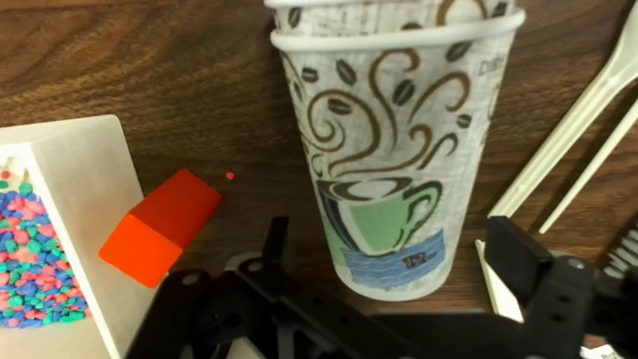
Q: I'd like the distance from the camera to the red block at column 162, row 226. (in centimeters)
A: 16 cm
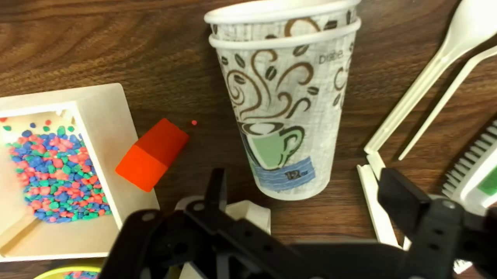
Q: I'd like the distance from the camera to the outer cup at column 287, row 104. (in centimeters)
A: 16 cm
